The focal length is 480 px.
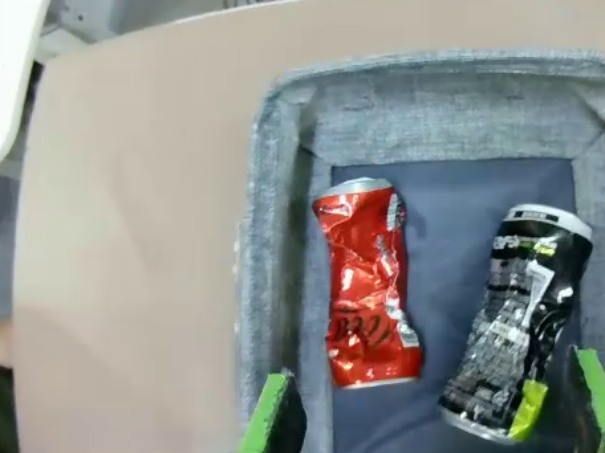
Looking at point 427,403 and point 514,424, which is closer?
point 514,424

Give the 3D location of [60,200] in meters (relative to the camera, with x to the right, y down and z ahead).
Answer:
(-0.228, -0.026, 0.415)

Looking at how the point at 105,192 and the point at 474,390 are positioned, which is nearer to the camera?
the point at 474,390

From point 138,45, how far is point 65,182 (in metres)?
0.144

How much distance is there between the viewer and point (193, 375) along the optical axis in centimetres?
34.5

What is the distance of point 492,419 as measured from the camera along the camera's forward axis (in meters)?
0.225

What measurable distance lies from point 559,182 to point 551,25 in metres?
0.127

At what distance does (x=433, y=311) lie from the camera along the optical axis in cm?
29.1

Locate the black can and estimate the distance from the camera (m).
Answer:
(512, 322), 0.232 m

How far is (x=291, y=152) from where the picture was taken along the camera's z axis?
292mm

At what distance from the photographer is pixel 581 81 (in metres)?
0.234

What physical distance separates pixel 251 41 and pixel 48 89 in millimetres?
238

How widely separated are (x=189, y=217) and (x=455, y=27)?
24.8cm

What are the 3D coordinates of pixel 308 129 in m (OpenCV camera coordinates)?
(0.003, -0.062, 0.302)

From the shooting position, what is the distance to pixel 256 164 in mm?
270

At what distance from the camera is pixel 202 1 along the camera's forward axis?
4.737 feet

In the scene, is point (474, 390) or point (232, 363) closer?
point (474, 390)

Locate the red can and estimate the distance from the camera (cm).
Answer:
(364,285), 26.9 cm

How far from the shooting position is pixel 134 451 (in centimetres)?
35.3
